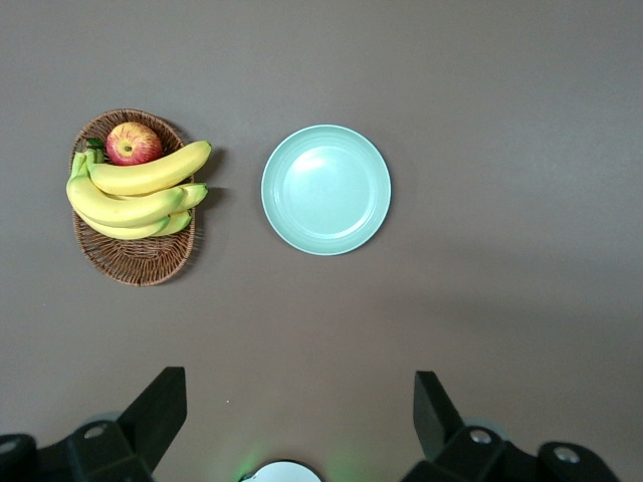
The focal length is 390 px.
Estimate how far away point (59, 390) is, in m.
0.726
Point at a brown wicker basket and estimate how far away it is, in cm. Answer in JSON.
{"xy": [146, 261], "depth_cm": 65.6}
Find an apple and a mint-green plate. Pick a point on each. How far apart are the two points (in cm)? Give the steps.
Apple: pixel (133, 143), depth: about 55.9 cm
Mint-green plate: pixel (327, 180), depth: about 61.4 cm
Gap across the image: about 28.4 cm
Depth gap = 61.4 - 55.9 = 5.5 cm
Total distance = sqrt(gap across the image^2 + depth gap^2) = sqrt(28.4^2 + 5.5^2) = 28.9 cm
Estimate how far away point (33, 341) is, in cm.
71.2
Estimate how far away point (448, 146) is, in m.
0.593
